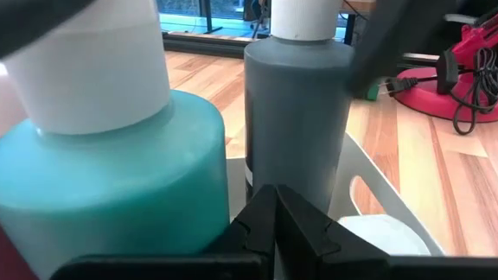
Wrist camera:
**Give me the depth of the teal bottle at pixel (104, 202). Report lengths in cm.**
4.9 centimetres

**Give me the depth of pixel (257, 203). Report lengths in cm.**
8.5 centimetres

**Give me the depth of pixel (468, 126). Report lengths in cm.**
32.9 centimetres

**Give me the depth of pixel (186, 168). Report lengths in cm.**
5.7 centimetres

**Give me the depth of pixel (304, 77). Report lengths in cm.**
10.6 centimetres

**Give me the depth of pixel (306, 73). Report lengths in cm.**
10.5 centimetres

